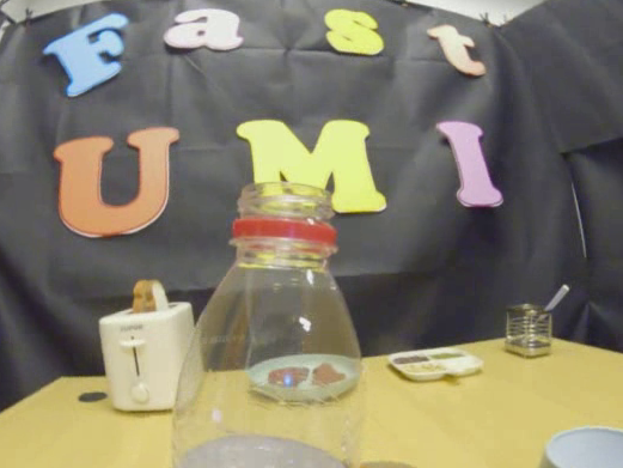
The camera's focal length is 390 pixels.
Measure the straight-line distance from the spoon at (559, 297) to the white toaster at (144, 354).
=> 76.0 centimeters
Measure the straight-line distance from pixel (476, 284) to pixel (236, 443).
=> 98.2 centimeters
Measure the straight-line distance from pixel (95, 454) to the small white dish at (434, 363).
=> 55.0 centimeters
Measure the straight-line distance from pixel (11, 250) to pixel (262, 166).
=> 63.1 centimeters
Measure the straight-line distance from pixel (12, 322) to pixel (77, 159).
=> 47.4 centimeters
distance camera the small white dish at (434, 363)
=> 62.2 centimeters
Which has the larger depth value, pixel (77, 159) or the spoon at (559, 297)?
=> pixel (77, 159)
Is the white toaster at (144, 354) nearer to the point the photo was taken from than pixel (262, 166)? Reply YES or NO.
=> YES
